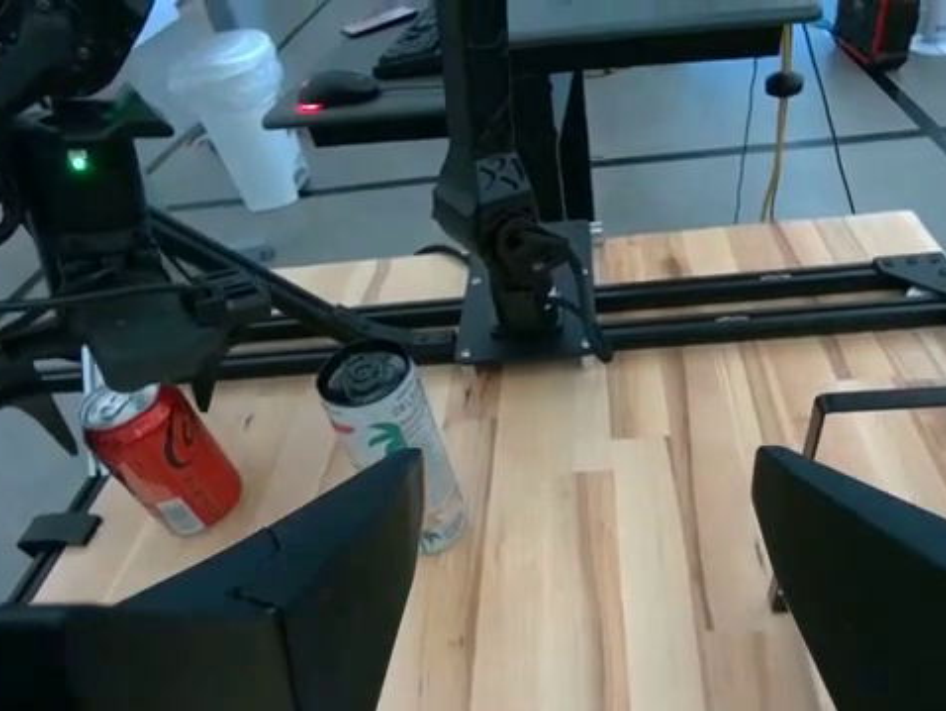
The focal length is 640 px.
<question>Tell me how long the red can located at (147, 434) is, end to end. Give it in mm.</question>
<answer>I make the red can located at (147, 434) about 125 millimeters.</answer>
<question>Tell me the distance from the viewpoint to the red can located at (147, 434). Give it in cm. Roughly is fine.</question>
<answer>Around 43 centimeters.</answer>
